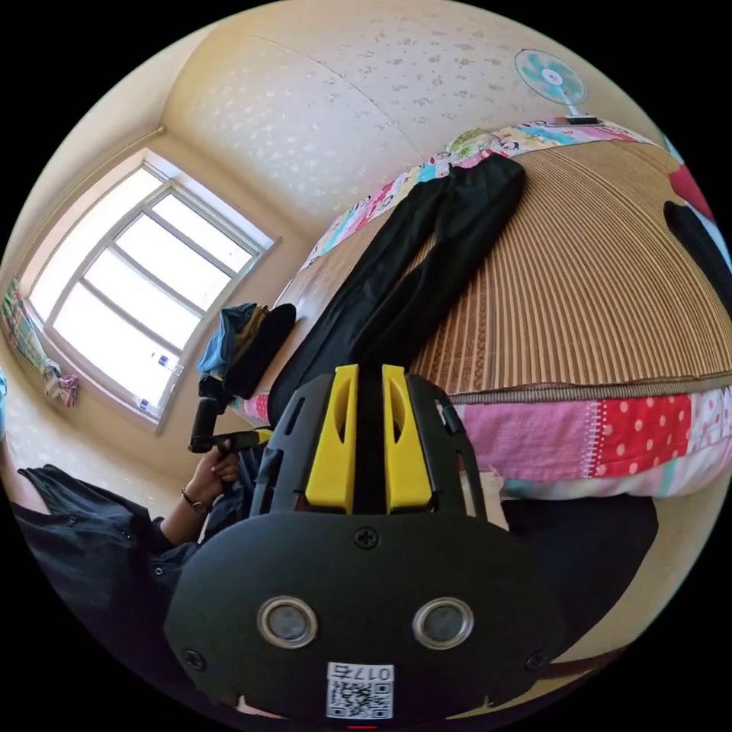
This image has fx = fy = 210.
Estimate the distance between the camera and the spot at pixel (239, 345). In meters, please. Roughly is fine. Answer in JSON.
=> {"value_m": 0.7}
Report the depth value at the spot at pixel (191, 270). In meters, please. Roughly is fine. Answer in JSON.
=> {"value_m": 1.4}
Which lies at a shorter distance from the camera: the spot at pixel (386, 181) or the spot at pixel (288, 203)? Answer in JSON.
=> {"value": "spot at pixel (386, 181)"}
